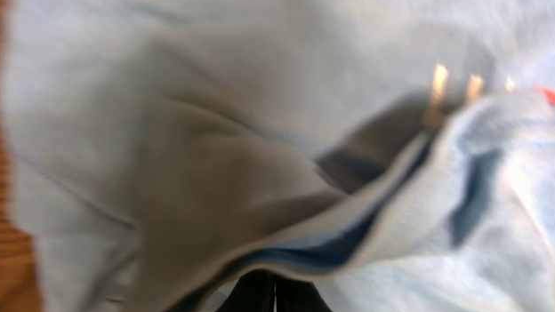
Depth of the point at (x=106, y=11) from the viewer?
=> The point at (x=106, y=11) sits 9 centimetres from the camera.
Estimate depth: the point at (x=119, y=104).
=> In this image, the depth of the point at (x=119, y=104) is roughly 10 centimetres.
Depth of the point at (x=448, y=45) from the viewer?
=> The depth of the point at (x=448, y=45) is 10 centimetres.
Between the point at (x=495, y=211) and the point at (x=358, y=124), what's the distance?
=> A straight line from the point at (x=495, y=211) to the point at (x=358, y=124) would be 6 centimetres long.
How far does the point at (x=358, y=124) lie from the point of view of this shot?
=> Looking through the camera, the point at (x=358, y=124) is about 11 centimetres away.
How far back from the lens is the point at (x=194, y=301)?
=> The point at (x=194, y=301) is at a depth of 11 centimetres.
